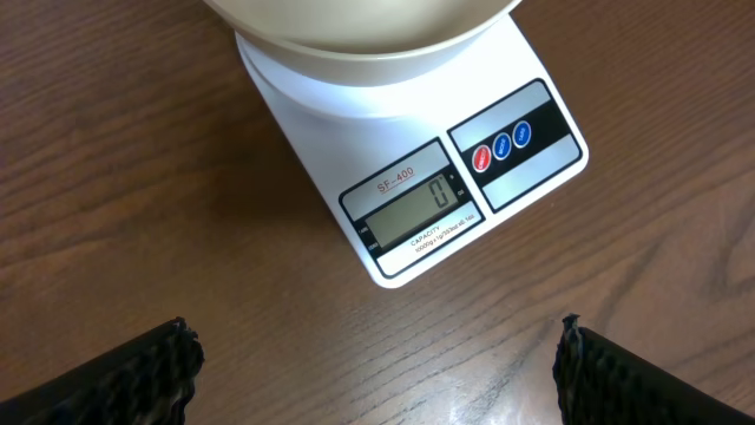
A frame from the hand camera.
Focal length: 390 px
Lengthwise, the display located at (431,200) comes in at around 2.0 in.
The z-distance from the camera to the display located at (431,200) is 8.5 in.
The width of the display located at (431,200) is 0.7 in.
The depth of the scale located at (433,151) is 8.5 in.
